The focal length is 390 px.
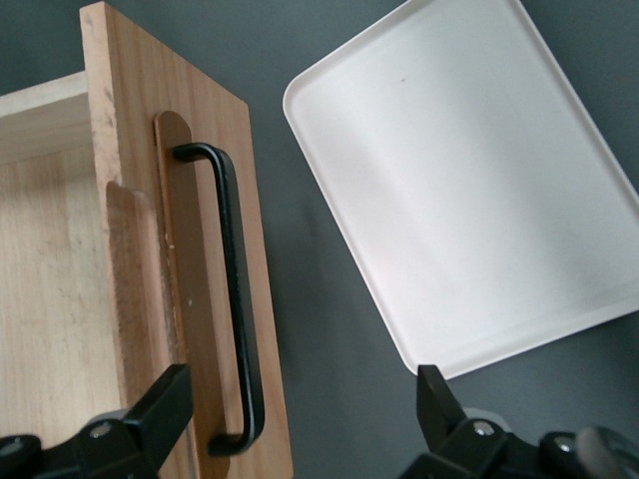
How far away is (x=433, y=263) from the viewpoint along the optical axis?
1.386 feet

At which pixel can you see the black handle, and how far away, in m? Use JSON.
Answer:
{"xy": [237, 310], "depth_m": 0.195}

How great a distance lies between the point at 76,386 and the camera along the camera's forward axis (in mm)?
307

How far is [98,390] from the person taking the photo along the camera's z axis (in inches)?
11.85

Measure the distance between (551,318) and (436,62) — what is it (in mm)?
297

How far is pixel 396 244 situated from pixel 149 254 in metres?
0.298

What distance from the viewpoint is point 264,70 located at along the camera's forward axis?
484 millimetres

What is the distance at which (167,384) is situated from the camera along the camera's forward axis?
0.411 feet

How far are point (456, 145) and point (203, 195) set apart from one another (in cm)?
29.7

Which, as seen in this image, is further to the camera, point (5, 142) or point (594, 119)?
point (594, 119)

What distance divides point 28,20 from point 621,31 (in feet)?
2.660

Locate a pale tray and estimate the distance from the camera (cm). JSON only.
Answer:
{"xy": [469, 200], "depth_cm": 41.1}

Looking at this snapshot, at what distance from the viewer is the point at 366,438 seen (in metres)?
0.447

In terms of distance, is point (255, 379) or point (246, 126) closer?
point (255, 379)

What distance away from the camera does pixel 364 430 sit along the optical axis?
0.447 meters

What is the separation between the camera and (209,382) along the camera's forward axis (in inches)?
8.11

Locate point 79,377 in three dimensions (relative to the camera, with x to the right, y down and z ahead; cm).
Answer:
(-19.7, 11.1, 30.6)

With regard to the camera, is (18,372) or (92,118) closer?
(92,118)

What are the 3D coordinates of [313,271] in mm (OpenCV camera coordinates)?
(-13, 38, 466)
